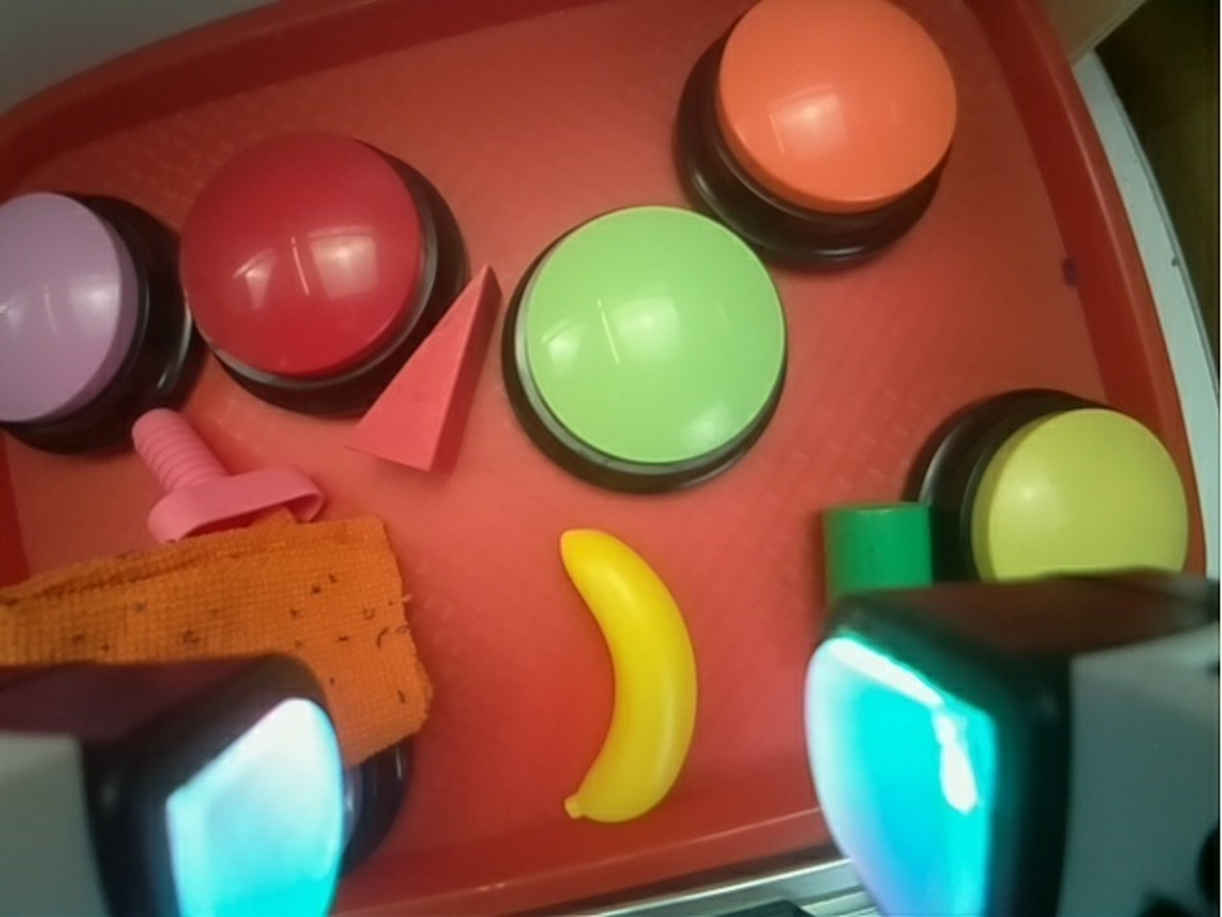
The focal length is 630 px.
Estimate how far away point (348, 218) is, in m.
0.174
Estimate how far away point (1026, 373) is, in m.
0.208
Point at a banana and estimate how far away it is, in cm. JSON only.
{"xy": [638, 671], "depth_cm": 19.1}
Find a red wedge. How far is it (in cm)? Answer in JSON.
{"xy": [430, 377], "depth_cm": 17.8}
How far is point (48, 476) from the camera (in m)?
0.205
